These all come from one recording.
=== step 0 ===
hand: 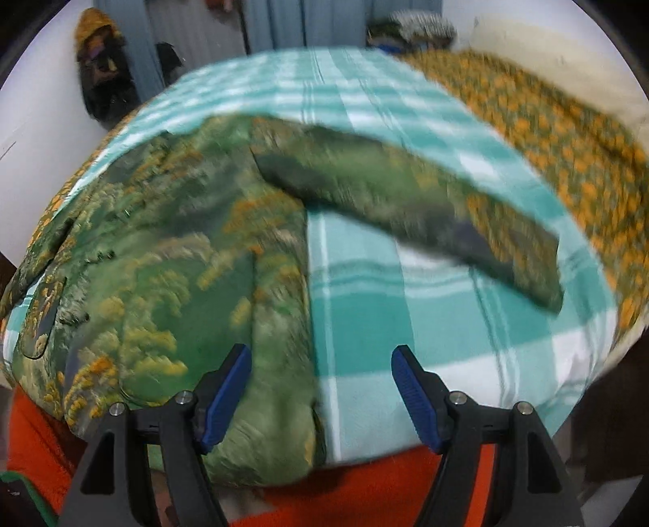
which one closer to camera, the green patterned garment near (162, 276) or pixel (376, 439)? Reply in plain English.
Looking at the green patterned garment near (162, 276) and pixel (376, 439), the camera sits closer to pixel (376, 439).

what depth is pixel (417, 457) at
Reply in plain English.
The distance between the lens and pixel (417, 457) is 6.6 inches.

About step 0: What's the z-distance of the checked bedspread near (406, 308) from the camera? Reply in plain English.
In camera coordinates, the checked bedspread near (406, 308) has a depth of 8.5 inches.

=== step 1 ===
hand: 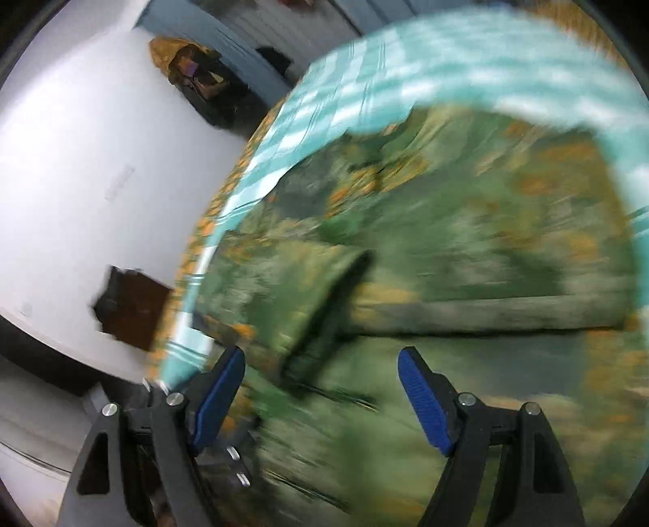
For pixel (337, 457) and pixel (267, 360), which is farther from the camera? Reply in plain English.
Between pixel (337, 457) and pixel (267, 360), the object deeper in the scene is pixel (267, 360).

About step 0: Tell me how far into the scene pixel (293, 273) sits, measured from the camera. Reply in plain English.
The z-distance from the camera to pixel (293, 273) is 8.2 inches.

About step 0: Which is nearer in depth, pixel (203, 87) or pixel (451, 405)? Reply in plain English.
Looking at pixel (203, 87) and pixel (451, 405), what sits nearer the lens is pixel (451, 405).

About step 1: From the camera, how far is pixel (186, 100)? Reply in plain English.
Pixel (186, 100) appears at a camera distance of 67.7 inches.

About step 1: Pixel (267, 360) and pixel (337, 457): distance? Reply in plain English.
Between pixel (267, 360) and pixel (337, 457), the distance is 4.2 inches.

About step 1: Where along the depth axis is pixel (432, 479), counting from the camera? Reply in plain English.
The depth of pixel (432, 479) is 3.9 inches.

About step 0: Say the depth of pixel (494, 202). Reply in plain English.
The distance from the camera to pixel (494, 202) is 10.4 inches.

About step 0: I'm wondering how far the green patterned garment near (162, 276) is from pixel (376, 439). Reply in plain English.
The segment joining pixel (376, 439) and the green patterned garment near (162, 276) has a length of 9.6 inches.

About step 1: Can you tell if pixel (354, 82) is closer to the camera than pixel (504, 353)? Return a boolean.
false

